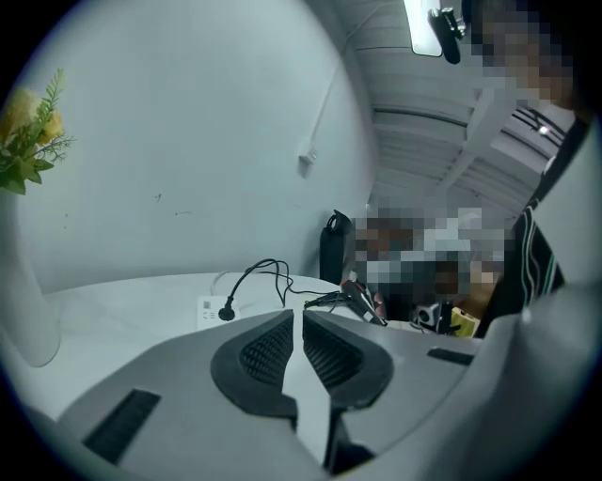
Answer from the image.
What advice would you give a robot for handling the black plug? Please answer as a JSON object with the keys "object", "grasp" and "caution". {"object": "black plug", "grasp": "grip the plug body firmly", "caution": "do not pull on the cord"}
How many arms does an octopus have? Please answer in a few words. Eight arms
Estimate how far from the lens the spot at (393, 160) is. 2132 millimeters
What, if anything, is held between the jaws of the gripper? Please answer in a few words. Nothing is being held.
is the power strip seen at (210, 306) behind the spot at (267, 256) depth-wise
(yes/no) No
Depth of the spot at (247, 224) from the viewer? 542 millimeters
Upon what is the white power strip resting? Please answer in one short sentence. The white power strip is resting on the white table.
Pick the nearer of the spot at (200, 315) and the spot at (273, 123). The spot at (200, 315)
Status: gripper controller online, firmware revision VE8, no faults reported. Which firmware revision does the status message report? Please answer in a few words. Revision VE8
